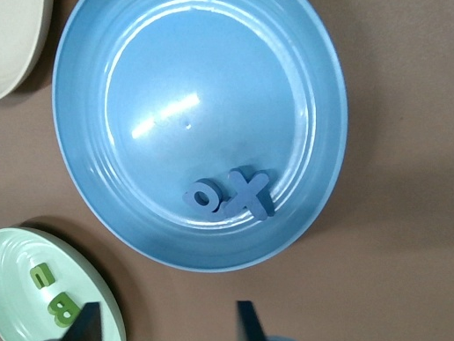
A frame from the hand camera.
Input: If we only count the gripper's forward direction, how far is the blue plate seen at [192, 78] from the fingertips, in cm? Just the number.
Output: 6.6
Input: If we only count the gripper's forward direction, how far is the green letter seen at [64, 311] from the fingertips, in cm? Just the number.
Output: 17.6
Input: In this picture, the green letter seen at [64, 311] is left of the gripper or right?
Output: left
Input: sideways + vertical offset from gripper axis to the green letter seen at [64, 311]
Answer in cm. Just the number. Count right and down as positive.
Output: [-11.7, 8.6]
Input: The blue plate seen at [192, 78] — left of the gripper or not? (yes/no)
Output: no
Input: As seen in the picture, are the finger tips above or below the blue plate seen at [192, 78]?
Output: below
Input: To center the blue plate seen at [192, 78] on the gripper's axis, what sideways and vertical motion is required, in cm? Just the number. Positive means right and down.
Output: [1.2, -12.3]
